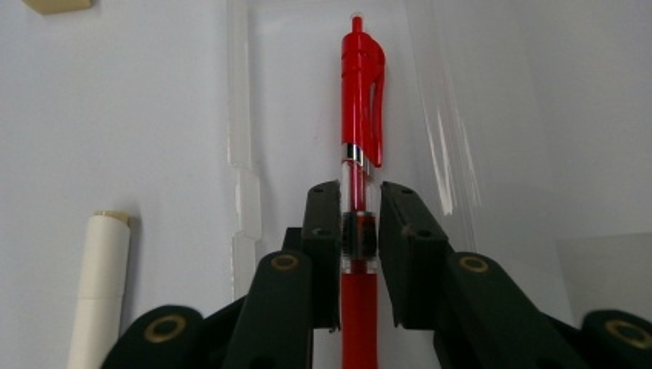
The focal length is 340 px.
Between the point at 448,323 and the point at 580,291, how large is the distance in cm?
7.9

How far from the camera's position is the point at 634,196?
4.65 inches

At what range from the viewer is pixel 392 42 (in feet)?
0.440

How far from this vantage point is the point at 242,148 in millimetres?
127

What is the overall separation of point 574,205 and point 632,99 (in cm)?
4.9

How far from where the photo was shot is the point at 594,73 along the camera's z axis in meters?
0.128

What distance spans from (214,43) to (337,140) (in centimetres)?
6.6

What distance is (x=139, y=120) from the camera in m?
0.131

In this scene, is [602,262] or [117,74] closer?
[602,262]

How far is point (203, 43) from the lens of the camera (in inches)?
5.40

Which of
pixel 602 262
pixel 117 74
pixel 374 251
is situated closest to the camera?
pixel 374 251

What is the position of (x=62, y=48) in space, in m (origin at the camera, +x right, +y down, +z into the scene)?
(-0.110, -0.057, 0.139)

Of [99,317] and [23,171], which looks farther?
[23,171]

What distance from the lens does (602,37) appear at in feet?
0.432

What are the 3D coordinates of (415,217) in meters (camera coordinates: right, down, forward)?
(0.020, 0.008, 0.075)

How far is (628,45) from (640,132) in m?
0.036

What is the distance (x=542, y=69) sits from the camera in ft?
0.425

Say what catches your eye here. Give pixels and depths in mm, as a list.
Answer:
- red pen [362, 116]: 95 mm
